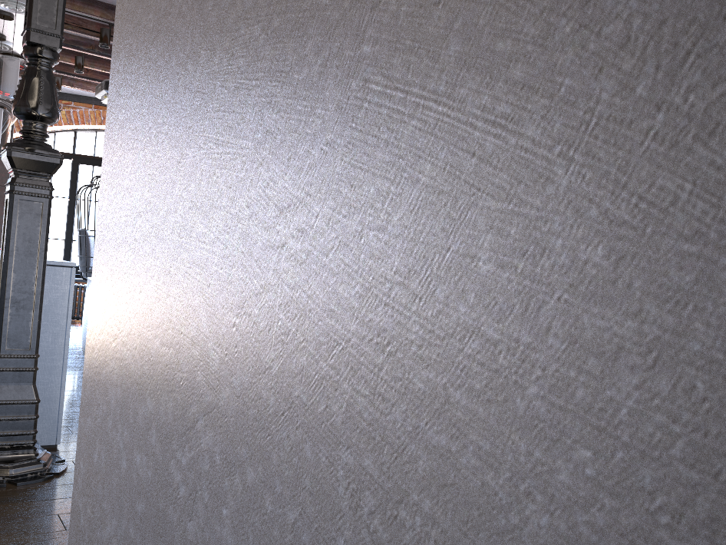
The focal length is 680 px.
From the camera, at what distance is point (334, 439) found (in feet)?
1.50

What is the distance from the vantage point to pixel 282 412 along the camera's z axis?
52 cm

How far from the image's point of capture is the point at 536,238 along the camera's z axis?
33 cm

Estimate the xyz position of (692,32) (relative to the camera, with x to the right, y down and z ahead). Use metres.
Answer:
(0.13, -0.09, 0.27)

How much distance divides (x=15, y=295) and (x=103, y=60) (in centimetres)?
457

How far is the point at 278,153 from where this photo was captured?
564 millimetres

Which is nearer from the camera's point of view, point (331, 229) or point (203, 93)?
point (331, 229)

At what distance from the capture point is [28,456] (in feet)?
8.74

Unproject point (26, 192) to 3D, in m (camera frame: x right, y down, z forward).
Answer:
(-1.31, -0.31, 2.65)

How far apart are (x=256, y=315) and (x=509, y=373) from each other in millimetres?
291

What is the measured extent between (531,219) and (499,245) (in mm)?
24

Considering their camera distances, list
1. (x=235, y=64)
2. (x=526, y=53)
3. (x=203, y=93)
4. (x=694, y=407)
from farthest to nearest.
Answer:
1. (x=203, y=93)
2. (x=235, y=64)
3. (x=526, y=53)
4. (x=694, y=407)

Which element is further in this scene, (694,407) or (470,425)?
(470,425)

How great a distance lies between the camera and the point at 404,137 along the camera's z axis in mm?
419

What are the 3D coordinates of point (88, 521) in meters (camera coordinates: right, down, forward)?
(-0.40, 0.36, 0.99)

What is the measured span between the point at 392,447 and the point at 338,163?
0.20 m

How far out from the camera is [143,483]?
31.2 inches

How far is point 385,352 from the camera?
42 centimetres

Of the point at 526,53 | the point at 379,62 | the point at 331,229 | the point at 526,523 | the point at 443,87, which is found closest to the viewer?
the point at 526,523

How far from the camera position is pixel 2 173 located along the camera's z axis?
550 centimetres

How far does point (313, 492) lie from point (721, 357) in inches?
12.1

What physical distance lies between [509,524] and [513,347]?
8 centimetres

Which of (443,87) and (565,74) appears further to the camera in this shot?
(443,87)
